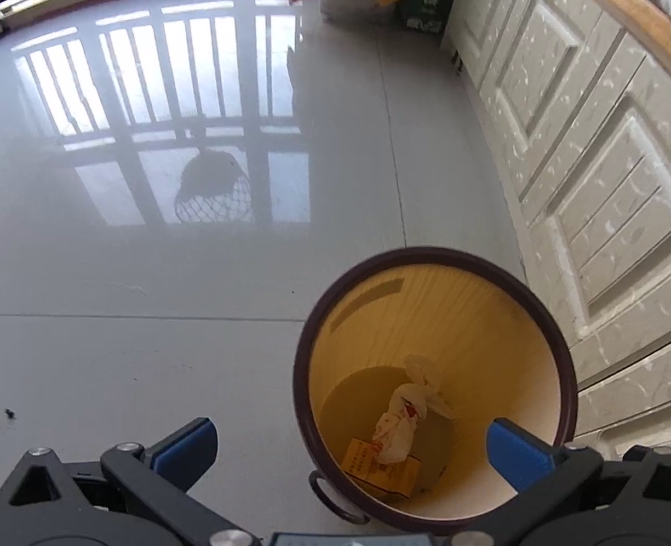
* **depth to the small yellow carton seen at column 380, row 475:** 0.466 meters
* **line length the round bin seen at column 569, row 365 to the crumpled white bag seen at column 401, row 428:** 0.233 meters
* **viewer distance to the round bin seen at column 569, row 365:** 0.319 meters
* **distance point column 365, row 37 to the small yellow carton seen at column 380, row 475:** 1.172 meters
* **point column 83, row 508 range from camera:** 0.058 meters
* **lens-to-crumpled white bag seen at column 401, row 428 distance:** 0.477 meters
